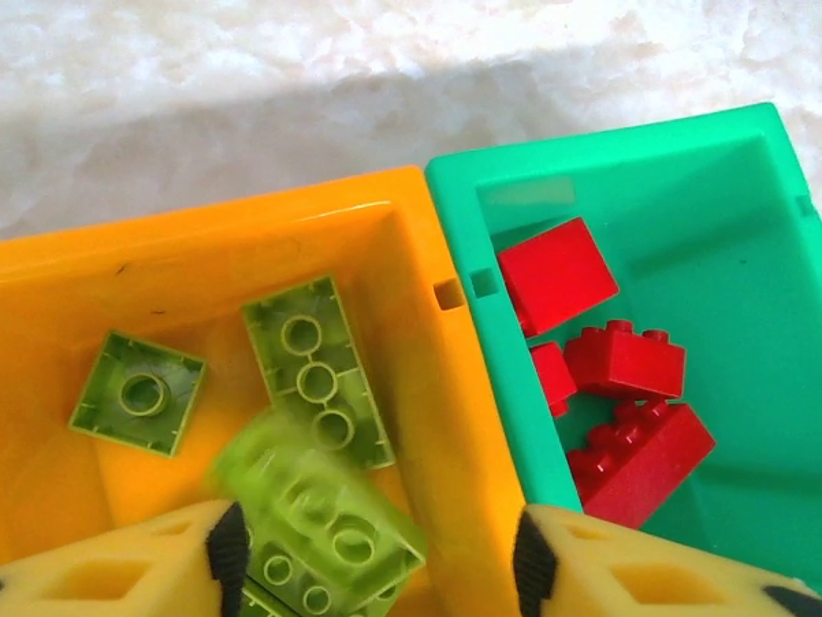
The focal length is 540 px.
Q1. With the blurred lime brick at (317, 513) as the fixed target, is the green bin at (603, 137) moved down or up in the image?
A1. Down.

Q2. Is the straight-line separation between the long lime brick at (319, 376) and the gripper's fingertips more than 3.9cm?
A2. Yes.

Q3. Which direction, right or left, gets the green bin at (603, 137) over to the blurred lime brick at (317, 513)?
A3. Left.

